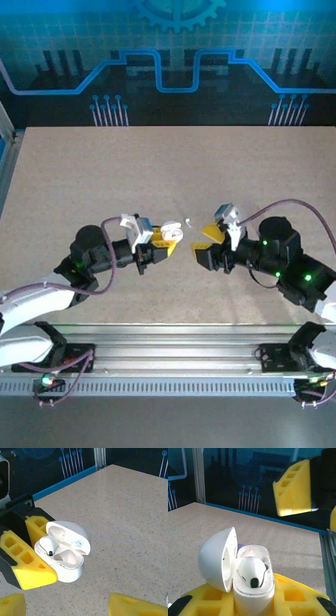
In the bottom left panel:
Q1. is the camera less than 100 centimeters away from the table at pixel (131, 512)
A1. Yes

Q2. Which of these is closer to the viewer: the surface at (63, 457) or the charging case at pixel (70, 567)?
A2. It looks like the charging case at pixel (70, 567) is nearer.

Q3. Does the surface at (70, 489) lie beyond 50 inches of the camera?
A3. No

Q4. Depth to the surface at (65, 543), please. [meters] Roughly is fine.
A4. It's roughly 0.15 meters from the lens.

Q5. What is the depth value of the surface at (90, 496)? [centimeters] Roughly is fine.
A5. That's 65 centimeters.

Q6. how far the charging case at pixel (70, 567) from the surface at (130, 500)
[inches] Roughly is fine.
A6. Around 20 inches.

